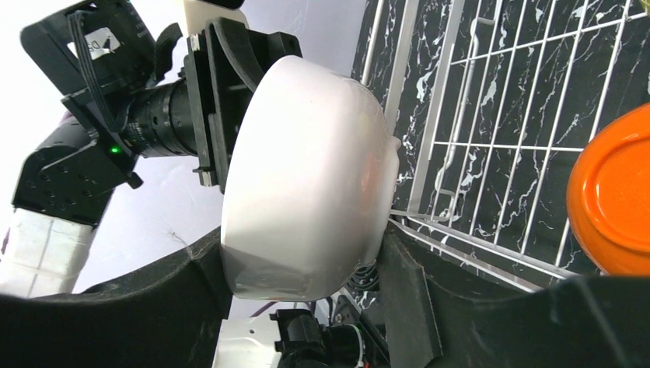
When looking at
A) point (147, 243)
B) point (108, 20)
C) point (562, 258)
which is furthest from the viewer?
point (147, 243)

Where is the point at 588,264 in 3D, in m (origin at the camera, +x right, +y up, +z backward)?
(0.199, -0.061, -0.251)

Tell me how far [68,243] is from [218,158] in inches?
7.09

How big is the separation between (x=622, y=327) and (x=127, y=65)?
27.3 cm

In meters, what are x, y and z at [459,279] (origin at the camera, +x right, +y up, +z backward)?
(0.031, -0.022, -0.078)

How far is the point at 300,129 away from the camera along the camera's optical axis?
106 millimetres

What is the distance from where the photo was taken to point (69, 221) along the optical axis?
0.266 meters

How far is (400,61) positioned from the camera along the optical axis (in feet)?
1.103

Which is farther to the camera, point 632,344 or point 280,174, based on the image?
point 280,174

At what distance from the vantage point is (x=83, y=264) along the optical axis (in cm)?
29.6

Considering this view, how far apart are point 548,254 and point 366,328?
0.319 meters

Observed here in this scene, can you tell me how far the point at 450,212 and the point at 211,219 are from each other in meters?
0.494

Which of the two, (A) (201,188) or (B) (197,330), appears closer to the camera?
(B) (197,330)

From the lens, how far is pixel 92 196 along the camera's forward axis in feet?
0.843

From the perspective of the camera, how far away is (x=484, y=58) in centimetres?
37.5

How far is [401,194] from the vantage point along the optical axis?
48.5 cm

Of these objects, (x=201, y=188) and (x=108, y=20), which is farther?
(x=201, y=188)

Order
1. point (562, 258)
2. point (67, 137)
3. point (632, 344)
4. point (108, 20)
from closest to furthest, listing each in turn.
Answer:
1. point (632, 344)
2. point (108, 20)
3. point (67, 137)
4. point (562, 258)

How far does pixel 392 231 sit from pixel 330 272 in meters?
0.028

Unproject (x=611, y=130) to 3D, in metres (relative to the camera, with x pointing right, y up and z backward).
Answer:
(0.147, 0.027, -0.170)

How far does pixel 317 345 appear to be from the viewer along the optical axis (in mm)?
456

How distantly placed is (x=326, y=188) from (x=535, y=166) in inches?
10.77

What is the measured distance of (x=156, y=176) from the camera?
2.129ft
